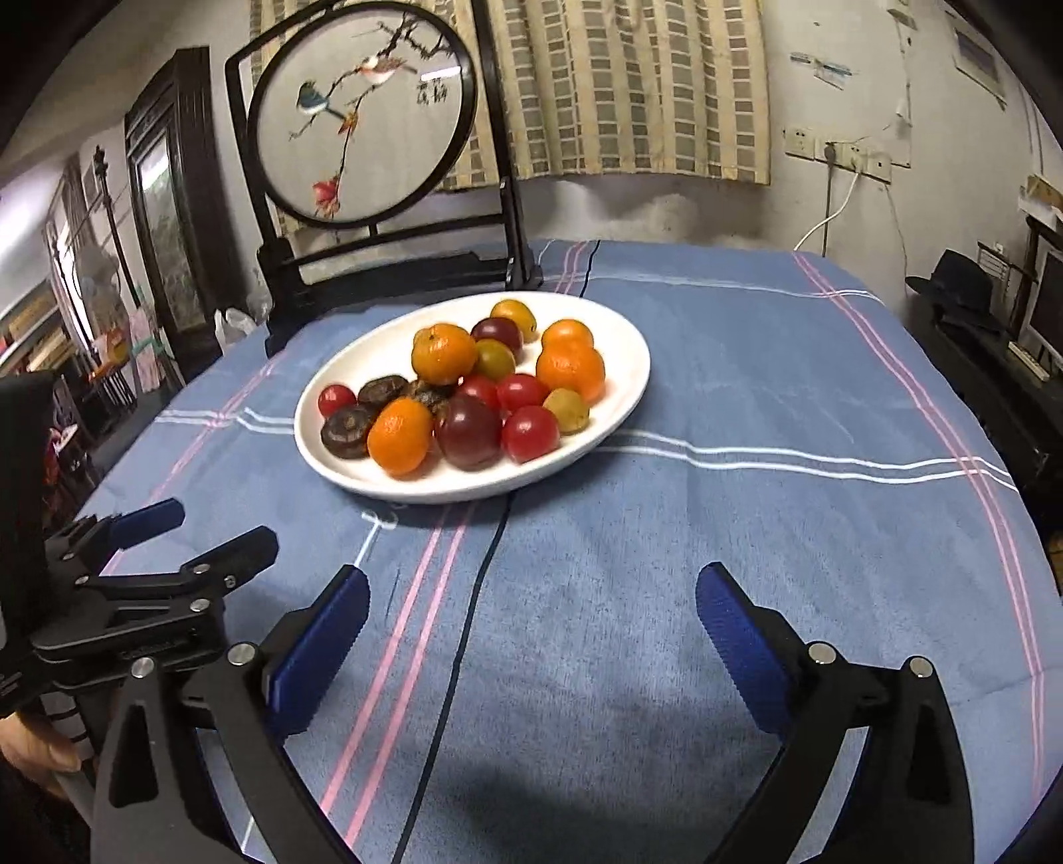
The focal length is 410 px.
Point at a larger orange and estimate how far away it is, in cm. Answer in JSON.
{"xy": [570, 364], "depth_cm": 24.8}
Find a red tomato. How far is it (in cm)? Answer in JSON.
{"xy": [529, 433], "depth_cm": 21.3}
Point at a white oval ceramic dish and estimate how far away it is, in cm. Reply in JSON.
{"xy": [382, 352], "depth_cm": 34.5}
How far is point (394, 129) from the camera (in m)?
0.318
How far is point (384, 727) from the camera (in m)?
0.135
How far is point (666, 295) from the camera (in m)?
0.410
